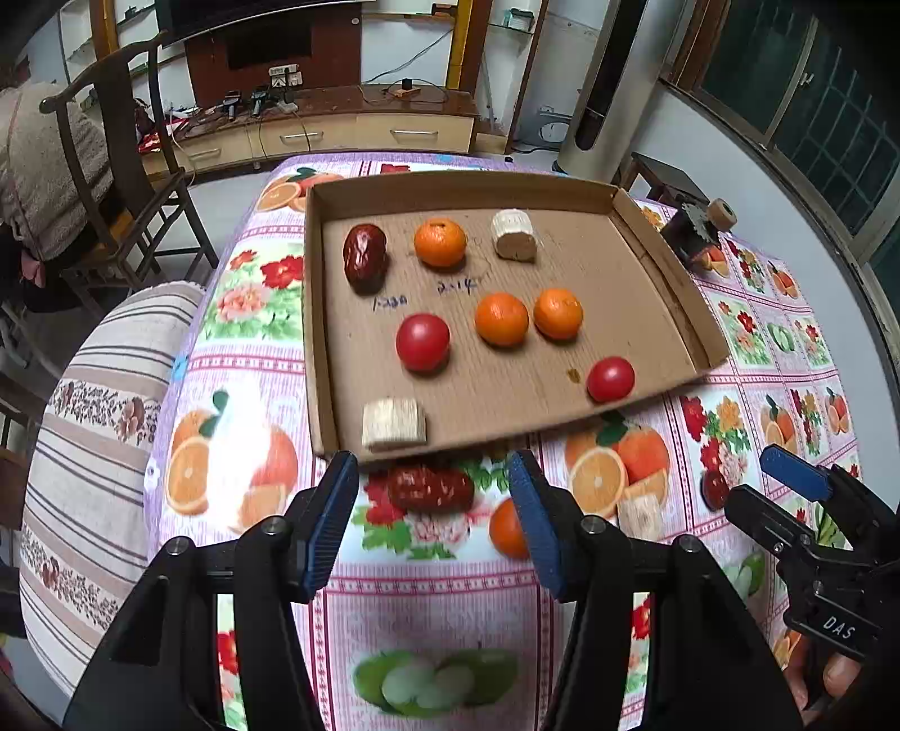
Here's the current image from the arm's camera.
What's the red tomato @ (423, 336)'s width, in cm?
I'd estimate 2.9 centimeters.
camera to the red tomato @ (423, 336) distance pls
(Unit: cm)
The camera is 18.7 centimeters from the red tomato @ (423, 336).
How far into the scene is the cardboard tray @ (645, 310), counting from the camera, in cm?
About 25.5 centimeters.
